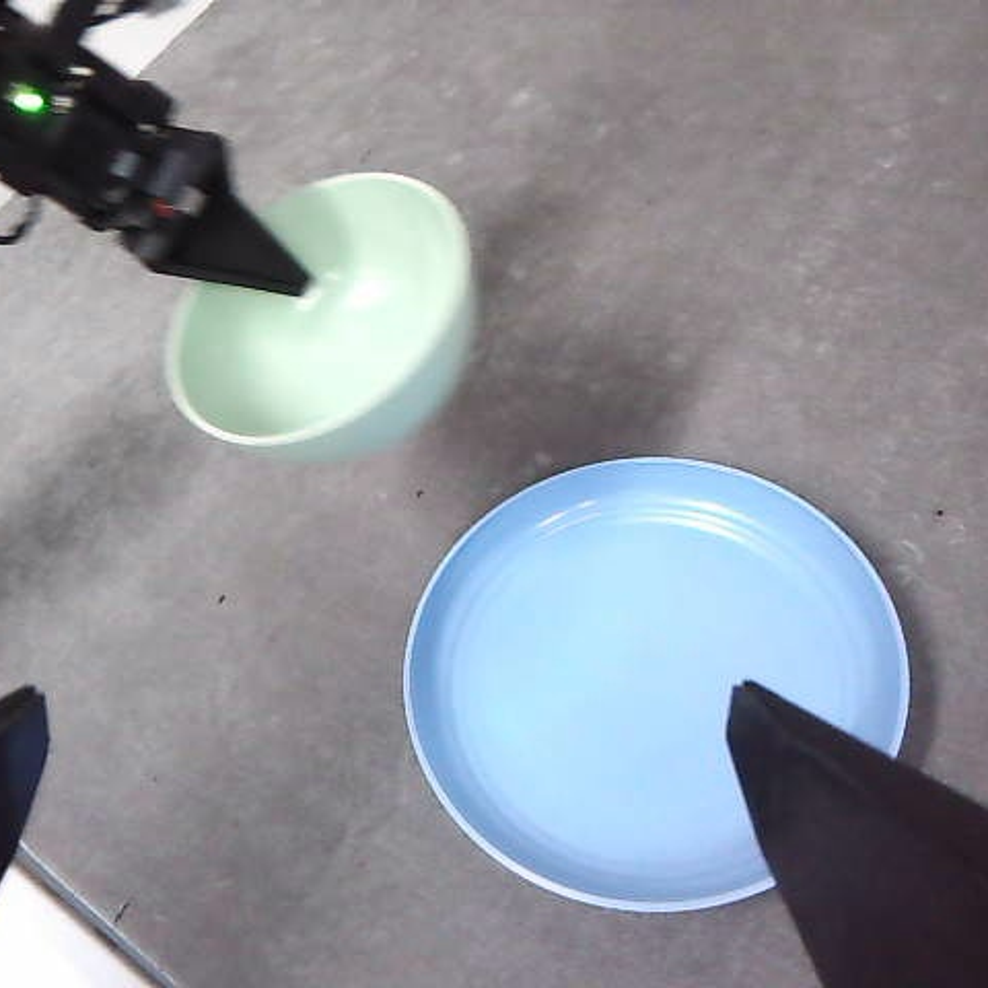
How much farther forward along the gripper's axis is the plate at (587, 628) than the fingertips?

About 26.2 cm

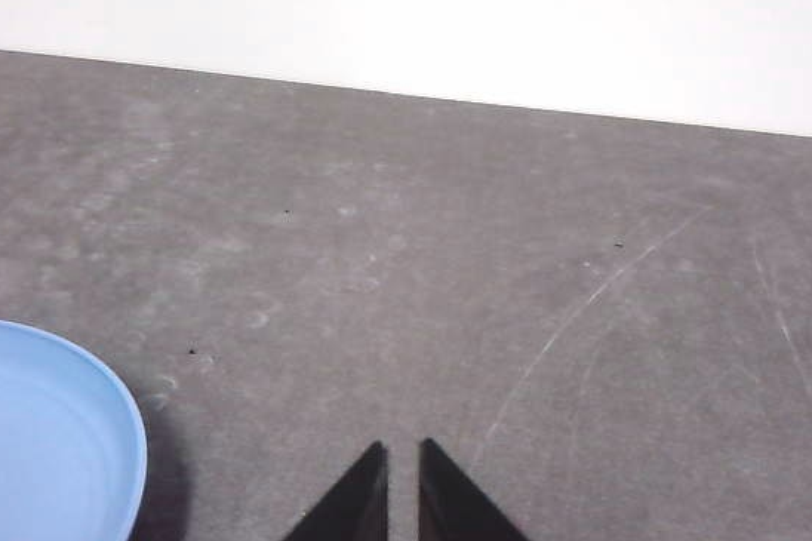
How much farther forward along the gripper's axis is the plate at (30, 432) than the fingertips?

About 12.8 cm

